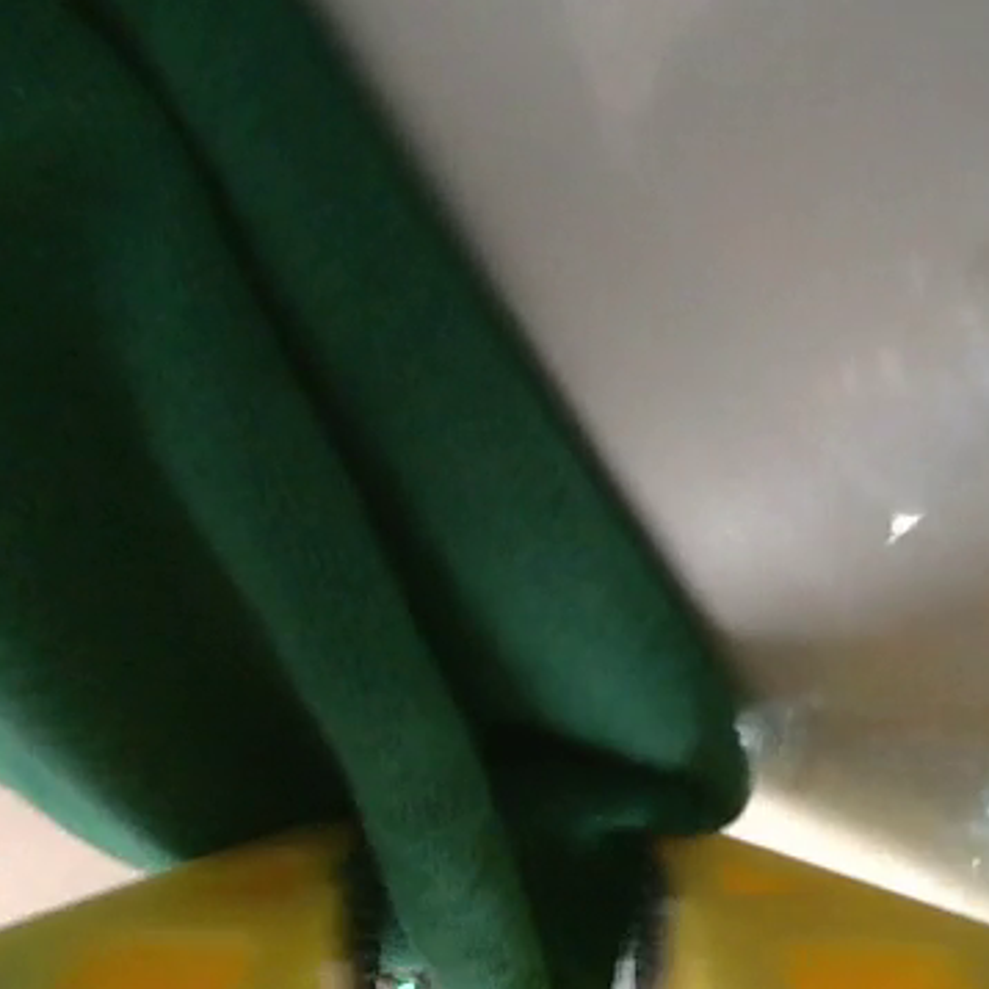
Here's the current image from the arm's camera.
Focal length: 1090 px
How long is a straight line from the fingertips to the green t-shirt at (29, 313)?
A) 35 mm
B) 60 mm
B
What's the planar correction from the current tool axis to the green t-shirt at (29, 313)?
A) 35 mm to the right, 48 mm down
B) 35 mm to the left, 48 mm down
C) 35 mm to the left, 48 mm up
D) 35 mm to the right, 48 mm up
C
